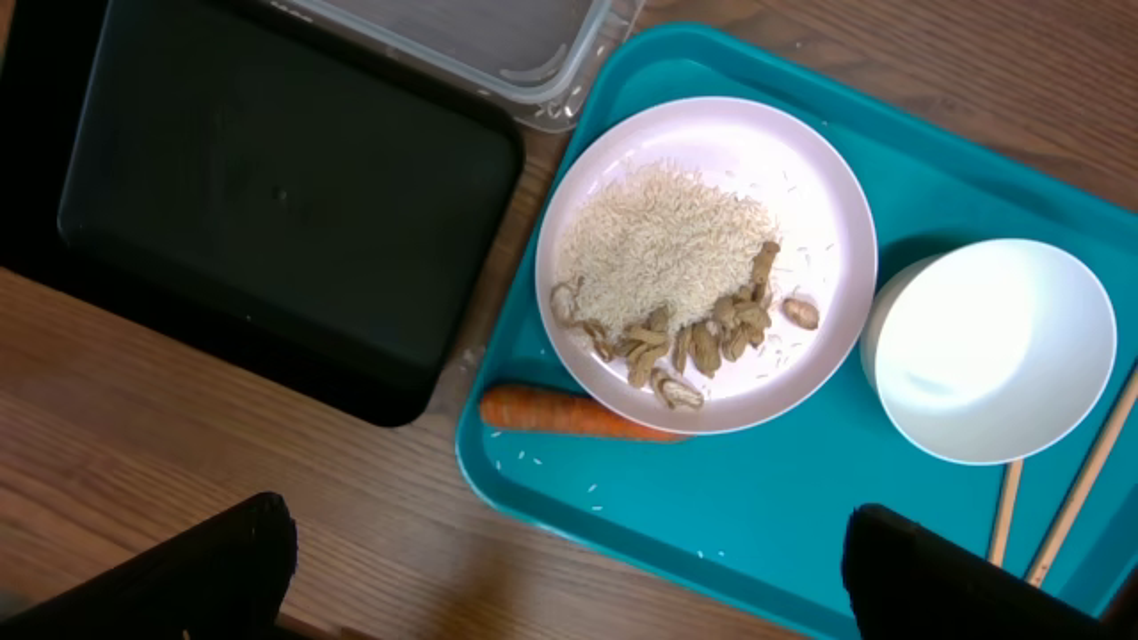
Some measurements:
Q1. If you wanted to hide one of these under the other, which would go on top, the rice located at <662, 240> or the plate located at <729, 139>?
A1. The plate.

Q2. If a gripper carried one of them right in front of its camera, which would leave more of the scene visible, the plate located at <729, 139> or the rice?
A2. The rice.

